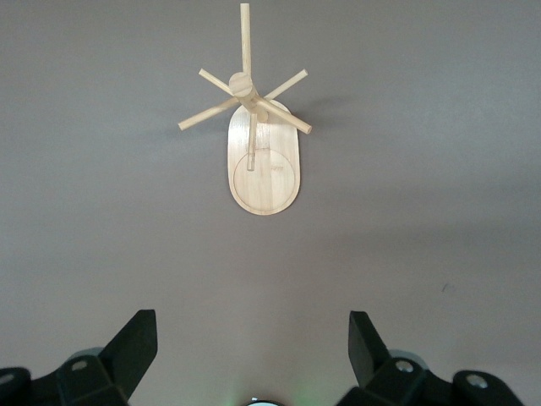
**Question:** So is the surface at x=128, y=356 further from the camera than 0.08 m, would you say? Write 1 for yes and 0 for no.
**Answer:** 1

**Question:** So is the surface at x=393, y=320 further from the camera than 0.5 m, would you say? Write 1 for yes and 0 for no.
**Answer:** 1

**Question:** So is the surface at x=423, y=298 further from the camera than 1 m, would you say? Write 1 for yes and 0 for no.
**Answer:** 0

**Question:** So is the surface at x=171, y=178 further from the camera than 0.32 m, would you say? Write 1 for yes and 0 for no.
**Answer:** 1

